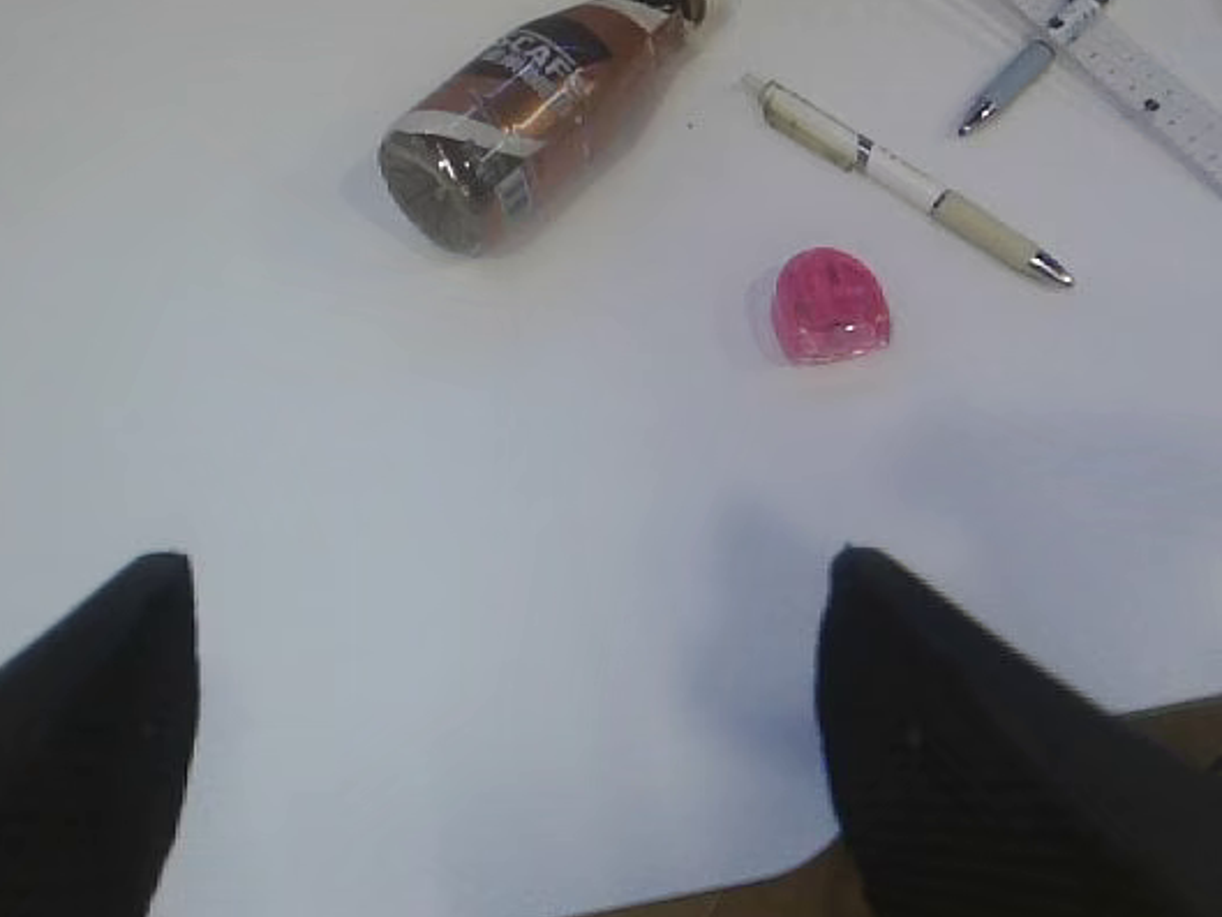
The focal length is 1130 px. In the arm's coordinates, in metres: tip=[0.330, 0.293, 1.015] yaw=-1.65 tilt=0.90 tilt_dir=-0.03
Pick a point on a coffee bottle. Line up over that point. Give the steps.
Coffee bottle: pixel (530, 98)
Going straight down, the gripper lands at: (545, 870)
Offset right in the picture ≈ -0.001 m
Offset up in the picture ≈ 0.249 m
Picture right, in the arm's axes = (cos(yaw), sin(yaw)) = (cos(-1.65), sin(-1.65)) = (-0.079, -0.997)
Picture up, in the arm's axes = (-sin(yaw), cos(yaw)) = (0.997, -0.079)
Move = offset right · picture right + offset up · picture up = -0.001 · (-0.079, -0.997) + 0.249 · (0.997, -0.079) = (0.248, -0.019) m
New position = tip + move = (0.330, 0.293) + (0.248, -0.019) = (0.578, 0.274) m
Length of the move = √(0.248² + (-0.019)²) = 0.249 m
Lined up to begin with (within 0.02 m)? 0.249 ≥ 0.02, so no
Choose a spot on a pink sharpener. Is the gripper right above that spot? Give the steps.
Pink sharpener: pixel (830, 301)
Going straight down, the gripper lands at: (545, 870)
Offset right in the picture ≈ 0.105 m
Offset up in the picture ≈ 0.183 m
Picture right, in the arm's axes = (cos(yaw), sin(yaw)) = (cos(-1.65), sin(-1.65)) = (-0.079, -0.997)
Picture up, in the arm's axes = (-sin(yaw), cos(yaw)) = (0.997, -0.079)
Move = offset right · picture right + offset up · picture up = 0.105 · (-0.079, -0.997) + 0.183 · (0.997, -0.079) = (0.174, -0.119) m
New position = tip + move = (0.330, 0.293) + (0.174, -0.119) = (0.504, 0.174) m
Length of the move = √(0.174² + (-0.119)²) = 0.211 m
Lined up (within 0.02 m)? 0.211 ≥ 0.02, so no
